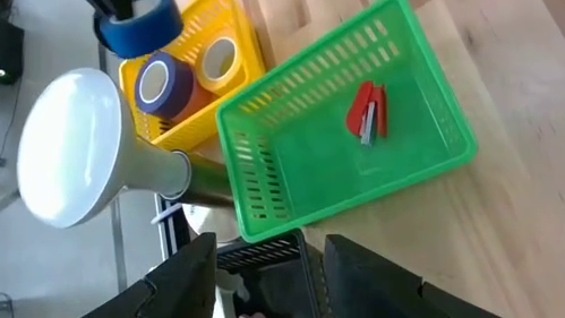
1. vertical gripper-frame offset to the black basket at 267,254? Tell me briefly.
Approximately 9.1 centimeters down.
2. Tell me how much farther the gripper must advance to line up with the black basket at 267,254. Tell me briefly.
Around 15.7 centimeters to go.
